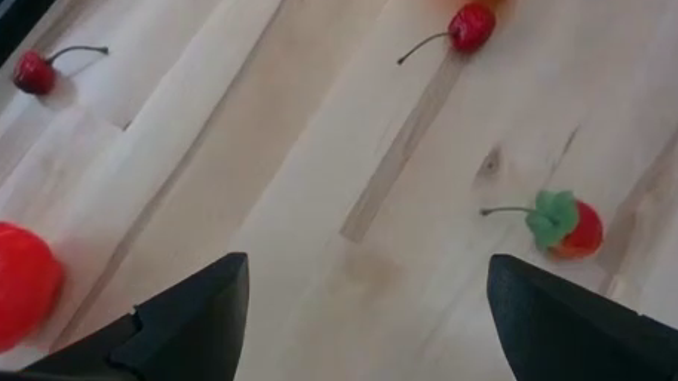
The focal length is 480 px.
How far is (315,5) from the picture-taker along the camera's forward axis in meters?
0.28

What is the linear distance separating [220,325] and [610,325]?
6.3cm

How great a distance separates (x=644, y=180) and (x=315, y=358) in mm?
178

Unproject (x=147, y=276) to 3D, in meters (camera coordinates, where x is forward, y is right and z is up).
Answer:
(0.240, -0.097, -0.044)

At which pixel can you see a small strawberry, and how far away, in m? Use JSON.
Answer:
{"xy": [565, 227], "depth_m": 0.213}

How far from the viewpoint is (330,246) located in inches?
9.29

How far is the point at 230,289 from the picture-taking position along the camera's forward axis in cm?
8.8

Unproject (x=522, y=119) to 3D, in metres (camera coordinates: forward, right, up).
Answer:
(0.245, 0.093, 0.036)

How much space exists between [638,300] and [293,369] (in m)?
0.16

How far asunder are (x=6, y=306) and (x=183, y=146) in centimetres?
11.0

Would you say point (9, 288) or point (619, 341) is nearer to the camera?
point (619, 341)

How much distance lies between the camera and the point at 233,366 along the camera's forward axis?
0.09 metres

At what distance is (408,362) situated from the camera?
0.716 feet

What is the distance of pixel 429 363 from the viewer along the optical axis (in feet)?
0.71

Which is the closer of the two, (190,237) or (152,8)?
(190,237)

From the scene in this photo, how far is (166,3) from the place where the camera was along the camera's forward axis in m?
0.28

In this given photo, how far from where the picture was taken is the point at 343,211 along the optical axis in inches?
9.47
